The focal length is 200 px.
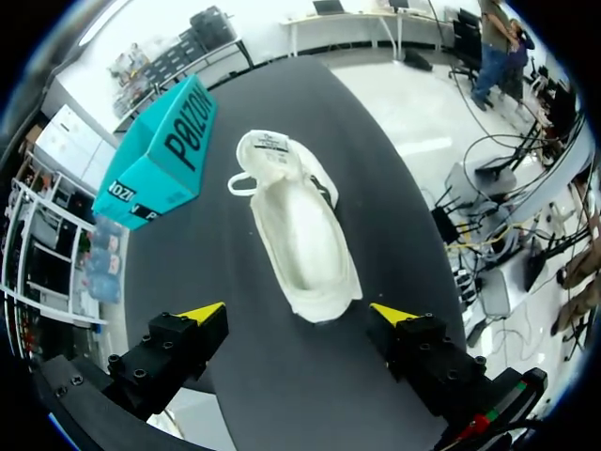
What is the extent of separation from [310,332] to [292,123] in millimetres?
405

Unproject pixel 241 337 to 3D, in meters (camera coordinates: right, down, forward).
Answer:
(-0.086, 0.160, 0.257)

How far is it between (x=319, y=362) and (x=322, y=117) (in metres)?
0.449

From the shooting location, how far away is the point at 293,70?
521 millimetres

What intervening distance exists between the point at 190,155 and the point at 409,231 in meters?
0.450

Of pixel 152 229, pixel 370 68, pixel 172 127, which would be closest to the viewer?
pixel 172 127

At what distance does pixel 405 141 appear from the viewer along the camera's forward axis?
1188mm

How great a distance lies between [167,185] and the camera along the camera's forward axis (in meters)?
0.322

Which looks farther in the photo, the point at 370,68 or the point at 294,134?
the point at 370,68

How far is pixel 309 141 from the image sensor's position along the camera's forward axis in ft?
1.183

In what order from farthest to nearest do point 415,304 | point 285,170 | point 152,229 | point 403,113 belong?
point 403,113 → point 152,229 → point 415,304 → point 285,170

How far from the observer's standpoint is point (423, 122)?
121.6 centimetres

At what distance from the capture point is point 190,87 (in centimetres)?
38.0

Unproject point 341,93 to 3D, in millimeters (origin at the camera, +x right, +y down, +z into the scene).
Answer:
(106, -346, 406)

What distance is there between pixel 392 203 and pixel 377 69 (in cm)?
245.0

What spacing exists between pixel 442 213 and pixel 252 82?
1.050 m

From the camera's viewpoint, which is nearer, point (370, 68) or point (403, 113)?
point (403, 113)

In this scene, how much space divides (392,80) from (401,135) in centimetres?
100.9

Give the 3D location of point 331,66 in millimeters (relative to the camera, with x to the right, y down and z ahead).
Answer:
(400, -2081, 1850)

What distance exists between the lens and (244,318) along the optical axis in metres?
0.267

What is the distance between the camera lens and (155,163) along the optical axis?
265 millimetres

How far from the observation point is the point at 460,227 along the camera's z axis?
0.772 meters
